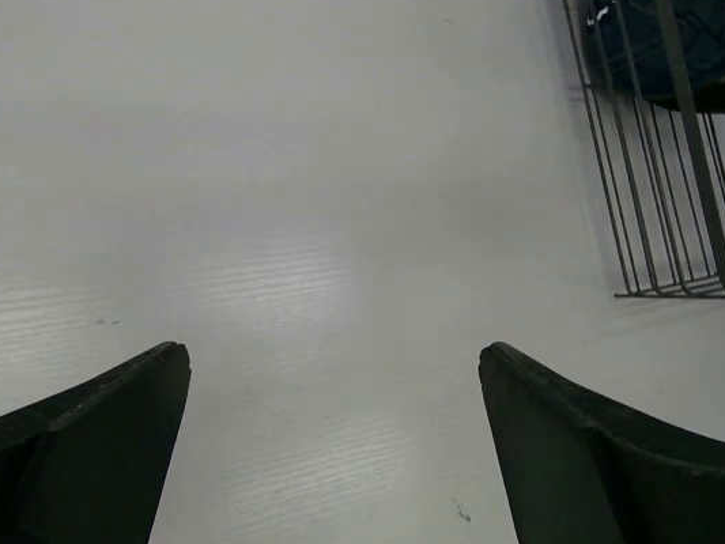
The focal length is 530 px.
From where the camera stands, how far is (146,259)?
29.2 centimetres

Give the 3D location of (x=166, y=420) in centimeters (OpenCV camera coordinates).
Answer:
(-5.0, 3.8, 13.2)

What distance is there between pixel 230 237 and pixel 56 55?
0.443 feet

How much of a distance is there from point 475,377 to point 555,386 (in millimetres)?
291

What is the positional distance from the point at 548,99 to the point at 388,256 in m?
0.23

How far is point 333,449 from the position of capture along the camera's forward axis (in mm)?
325

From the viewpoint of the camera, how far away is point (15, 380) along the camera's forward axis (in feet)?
0.83

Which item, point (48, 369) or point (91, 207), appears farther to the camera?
point (91, 207)

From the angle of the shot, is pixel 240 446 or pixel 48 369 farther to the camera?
pixel 240 446

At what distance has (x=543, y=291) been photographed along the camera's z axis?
17.24 inches

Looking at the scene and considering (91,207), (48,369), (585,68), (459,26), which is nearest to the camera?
(48,369)

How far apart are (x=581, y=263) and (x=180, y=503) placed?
0.37m

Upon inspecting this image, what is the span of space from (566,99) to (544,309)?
0.662 feet

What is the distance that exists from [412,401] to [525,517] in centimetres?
24.7

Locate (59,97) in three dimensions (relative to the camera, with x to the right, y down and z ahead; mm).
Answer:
(-164, -95, 287)

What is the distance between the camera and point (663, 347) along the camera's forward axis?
50.3 cm

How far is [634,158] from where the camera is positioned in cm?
52.9

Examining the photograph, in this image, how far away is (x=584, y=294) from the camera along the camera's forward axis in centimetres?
46.1

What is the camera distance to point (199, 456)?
28.6cm

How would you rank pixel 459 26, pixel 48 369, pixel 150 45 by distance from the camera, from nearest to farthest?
pixel 48 369, pixel 150 45, pixel 459 26

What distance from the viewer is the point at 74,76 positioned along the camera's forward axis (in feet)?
0.96

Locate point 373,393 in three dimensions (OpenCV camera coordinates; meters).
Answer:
(0.007, 0.080, 0.346)

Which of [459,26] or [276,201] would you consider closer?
[276,201]
